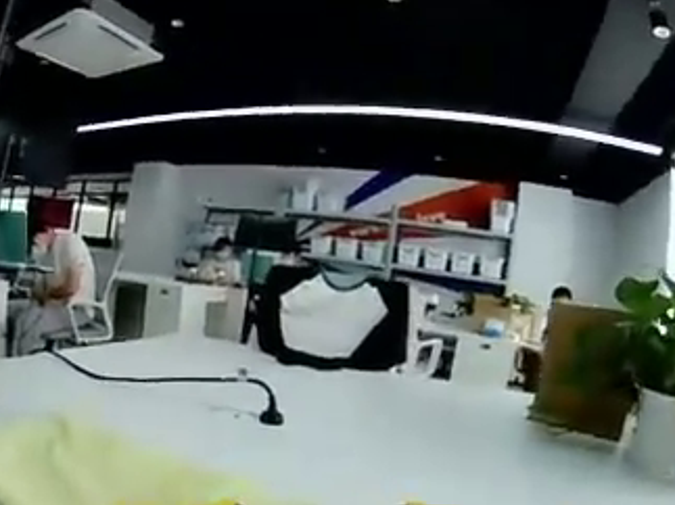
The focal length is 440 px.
**What's the distance to the surface at column 454, row 491 from the camera position?**
~0.45 meters.

**What's the distance to the surface at column 527, row 247 from the camera position?**
~4.94 meters.

**What's the distance to the surface at column 226, row 407 from the camera position?**
~0.66 meters.

**What's the distance to the surface at column 467, row 199 from the camera position?**
~5.32 meters.

**What's the distance to the surface at column 222, row 303 from the camera position?**
~4.16 meters.

**What's the distance to the surface at column 450, row 11 from the camera position?**
~2.76 meters.

**What's the distance from my viewpoint to the surface at column 400, row 180?**
~5.56 meters.

**How far is the surface at column 467, row 199 away from the surface at column 527, row 247?**
~0.96 meters.

